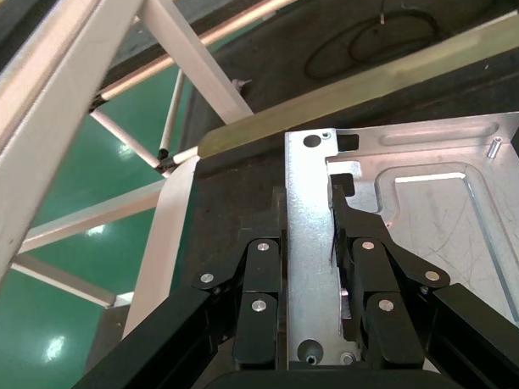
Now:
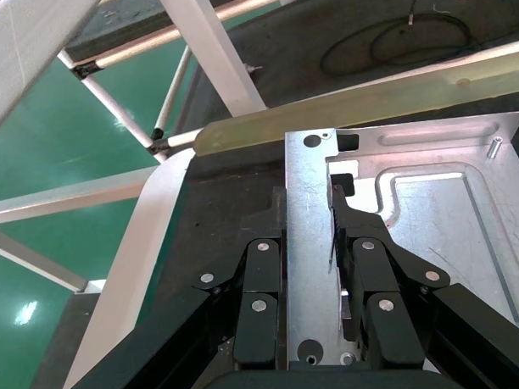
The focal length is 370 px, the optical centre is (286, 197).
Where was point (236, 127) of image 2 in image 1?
[230, 132]
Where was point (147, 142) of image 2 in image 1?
[155, 163]
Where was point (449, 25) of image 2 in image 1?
[418, 19]
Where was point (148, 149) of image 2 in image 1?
[156, 169]
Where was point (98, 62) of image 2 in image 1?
[103, 95]
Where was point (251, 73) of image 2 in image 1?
[242, 87]
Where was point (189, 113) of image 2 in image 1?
[189, 131]
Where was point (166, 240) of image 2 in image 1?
[185, 225]
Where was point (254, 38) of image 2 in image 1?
[242, 54]
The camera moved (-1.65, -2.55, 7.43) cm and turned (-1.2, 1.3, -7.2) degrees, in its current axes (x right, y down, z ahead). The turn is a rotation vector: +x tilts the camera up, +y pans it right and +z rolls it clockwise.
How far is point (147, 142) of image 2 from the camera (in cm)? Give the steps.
Match in image 1: (155, 163)
Lens distortion: small
Without the rotation = (155, 163) rotated by (1.2, -1.3, 7.2) degrees = (151, 138)
Parallax in x = 151 - 147 = 4 px, too small to triangulate
Depth by eye ~ 110.5 cm
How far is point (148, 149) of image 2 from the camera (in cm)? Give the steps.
Match in image 1: (156, 169)
Lens distortion: small
Without the rotation = (156, 169) rotated by (1.2, -1.3, 7.2) degrees = (151, 144)
Parallax in y = 144 - 149 = -5 px, too small to triangulate
Depth by eye ~ 110.9 cm
